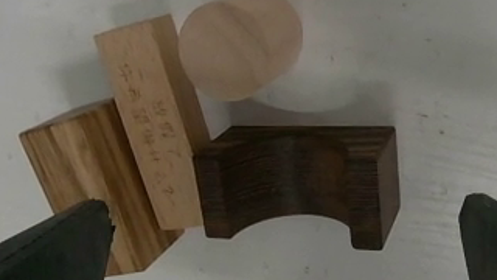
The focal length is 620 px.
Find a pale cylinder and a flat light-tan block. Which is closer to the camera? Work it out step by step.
Pale cylinder: pixel (243, 42), depth ≈ 17.4 cm
Flat light-tan block: pixel (156, 119), depth ≈ 21.1 cm
Comparison: 17.4 < 21.1
Closer to the camera: pale cylinder
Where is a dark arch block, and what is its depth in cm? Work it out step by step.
Location: (295, 181)
Edges: (199, 188), (398, 188)
Apparent size = 398 - 199 = 199 px
Real size ≈ 6.3 cm
Depth = focal length · real size / apparent size = 620 · 6.3 / 199 = 19.6 cm
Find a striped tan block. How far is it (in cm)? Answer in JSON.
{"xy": [87, 175], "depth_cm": 20.9}
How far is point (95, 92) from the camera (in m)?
0.23
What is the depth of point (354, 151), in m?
0.18
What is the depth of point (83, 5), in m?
0.22
